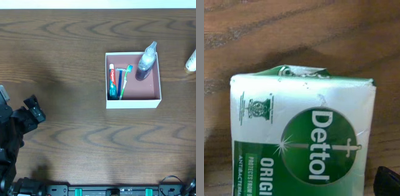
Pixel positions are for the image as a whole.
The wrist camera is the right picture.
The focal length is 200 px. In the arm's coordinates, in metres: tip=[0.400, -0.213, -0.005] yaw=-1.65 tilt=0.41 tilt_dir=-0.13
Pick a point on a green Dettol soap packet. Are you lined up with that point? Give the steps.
Green Dettol soap packet: at (302, 140)
Where the gripper would land: (284, 181)
Offset right in the image ≈ 0.005 m
Offset up in the image ≈ 0.024 m
Image right, in the arm's axes = (cos(yaw), sin(yaw)) = (cos(-1.65), sin(-1.65)) = (-0.079, -0.997)
Image up, in the arm's axes = (-sin(yaw), cos(yaw)) = (0.997, -0.079)
Move = offset right · image right + offset up · image up = 0.005 · (-0.079, -0.997) + 0.024 · (0.997, -0.079) = (0.024, -0.007) m
Goal = tip + move = (0.400, -0.213) + (0.024, -0.007) = (0.424, -0.220) m
Distance to move = √(0.024² + (-0.007)²) = 0.025 m
Lined up (within 0.02 m)? 0.025 ≥ 0.02, so no
